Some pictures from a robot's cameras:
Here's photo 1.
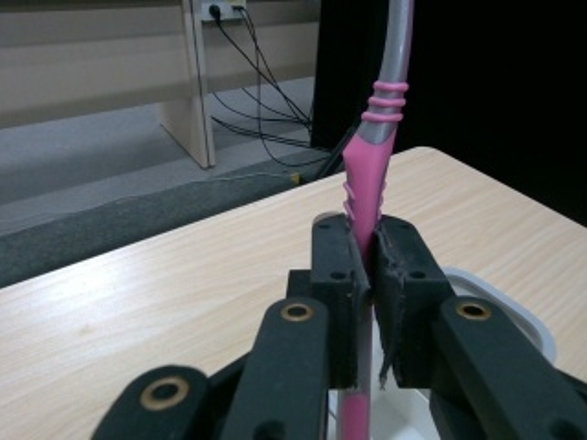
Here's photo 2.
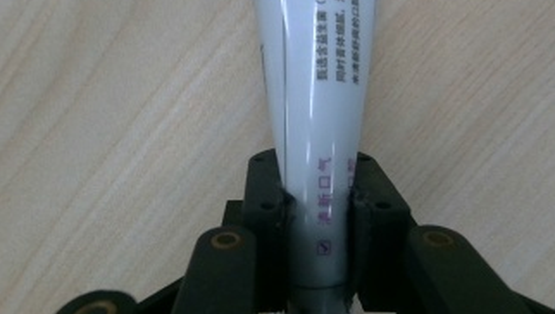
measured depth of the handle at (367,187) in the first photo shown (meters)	0.09
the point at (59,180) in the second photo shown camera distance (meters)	0.12
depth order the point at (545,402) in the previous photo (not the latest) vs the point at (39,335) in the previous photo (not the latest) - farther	point at (39,335) in the previous photo (not the latest)
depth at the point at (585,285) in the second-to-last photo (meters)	0.37
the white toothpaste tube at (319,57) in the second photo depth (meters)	0.08
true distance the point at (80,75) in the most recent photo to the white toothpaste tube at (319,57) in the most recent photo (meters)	0.08
